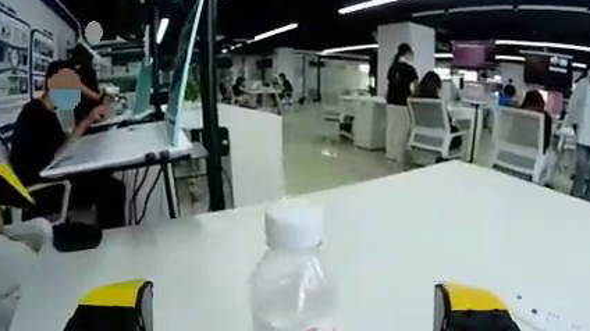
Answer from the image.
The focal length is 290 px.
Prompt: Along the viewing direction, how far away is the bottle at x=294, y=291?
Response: Looks like 15.5 centimeters.

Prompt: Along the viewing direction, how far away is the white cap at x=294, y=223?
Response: Looks like 15.3 centimeters.

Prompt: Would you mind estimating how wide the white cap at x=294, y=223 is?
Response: Something like 3.1 centimeters.

